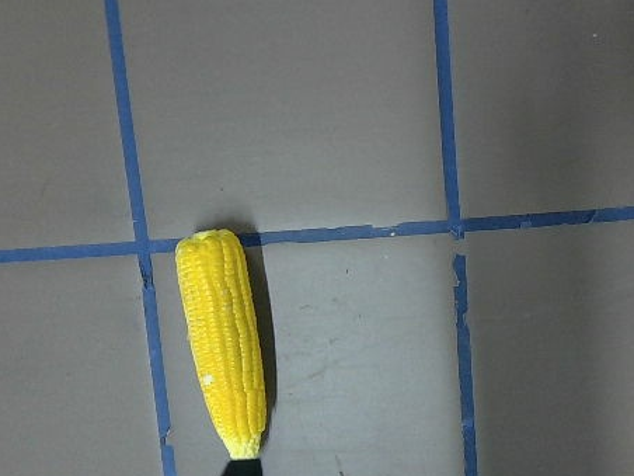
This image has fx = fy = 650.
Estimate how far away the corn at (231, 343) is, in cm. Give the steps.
Physical size ≈ 4.7 cm
Edges: (192, 351), (257, 339)
Size in pixels = √((257 − 192)² + (351 − 339)²) = 66 px
Distance = focal length × physical size / size in pixels = 650 × 4.7 / 66 = 46.3 cm
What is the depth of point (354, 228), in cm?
50.1
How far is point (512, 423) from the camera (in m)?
0.518
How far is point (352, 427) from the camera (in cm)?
52.3
